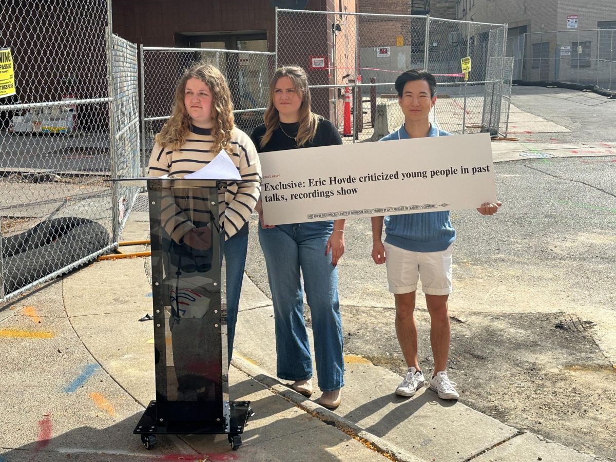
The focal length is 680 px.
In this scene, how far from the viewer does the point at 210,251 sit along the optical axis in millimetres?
3205

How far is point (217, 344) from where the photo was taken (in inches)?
130

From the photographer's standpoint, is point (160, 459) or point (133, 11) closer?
point (160, 459)

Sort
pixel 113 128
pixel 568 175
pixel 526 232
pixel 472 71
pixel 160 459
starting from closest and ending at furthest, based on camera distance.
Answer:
pixel 160 459 < pixel 113 128 < pixel 526 232 < pixel 568 175 < pixel 472 71

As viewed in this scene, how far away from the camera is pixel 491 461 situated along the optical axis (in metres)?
3.36

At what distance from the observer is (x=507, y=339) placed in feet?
16.7

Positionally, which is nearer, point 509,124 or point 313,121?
point 313,121

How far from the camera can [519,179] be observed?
1155cm

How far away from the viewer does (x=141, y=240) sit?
737 centimetres

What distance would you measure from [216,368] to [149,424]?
1.47 ft

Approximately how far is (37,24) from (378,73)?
16013mm

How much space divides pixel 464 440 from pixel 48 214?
6.79 metres

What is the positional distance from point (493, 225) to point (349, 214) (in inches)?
202

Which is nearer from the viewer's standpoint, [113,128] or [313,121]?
[313,121]

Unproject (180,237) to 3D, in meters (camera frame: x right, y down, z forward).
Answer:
(-0.60, 0.03, 3.19)

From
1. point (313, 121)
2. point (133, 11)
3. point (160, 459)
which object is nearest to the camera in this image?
point (160, 459)

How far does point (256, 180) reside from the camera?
3.47m

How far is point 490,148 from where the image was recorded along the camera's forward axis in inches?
152

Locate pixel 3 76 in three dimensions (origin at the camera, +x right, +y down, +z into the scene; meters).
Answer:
(-2.37, -1.20, 5.27)

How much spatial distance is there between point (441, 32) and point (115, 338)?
44496mm

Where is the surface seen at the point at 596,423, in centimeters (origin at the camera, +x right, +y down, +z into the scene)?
(164, 109, 384)

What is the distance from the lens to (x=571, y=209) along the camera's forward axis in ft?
30.7

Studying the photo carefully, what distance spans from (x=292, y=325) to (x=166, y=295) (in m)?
1.01
